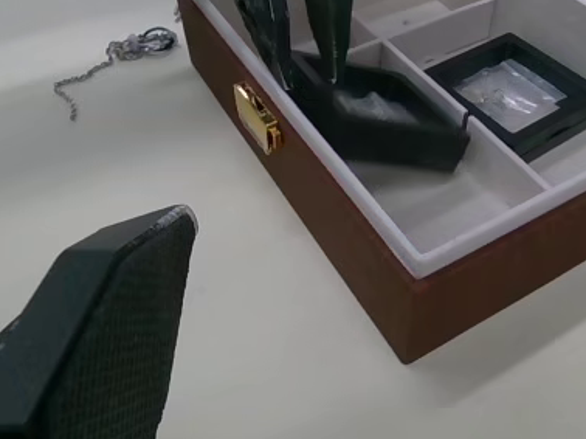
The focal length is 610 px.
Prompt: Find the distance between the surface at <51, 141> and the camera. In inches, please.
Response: 12.8 in

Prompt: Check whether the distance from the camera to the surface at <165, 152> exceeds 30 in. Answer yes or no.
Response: No

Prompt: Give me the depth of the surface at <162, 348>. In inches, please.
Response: 3.5 in

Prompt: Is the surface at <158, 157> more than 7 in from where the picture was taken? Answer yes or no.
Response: Yes

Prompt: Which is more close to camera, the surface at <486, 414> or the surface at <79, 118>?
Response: The surface at <486, 414>

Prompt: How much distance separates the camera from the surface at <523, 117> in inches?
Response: 11.3 in

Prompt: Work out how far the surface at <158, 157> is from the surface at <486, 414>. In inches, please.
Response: 7.8 in

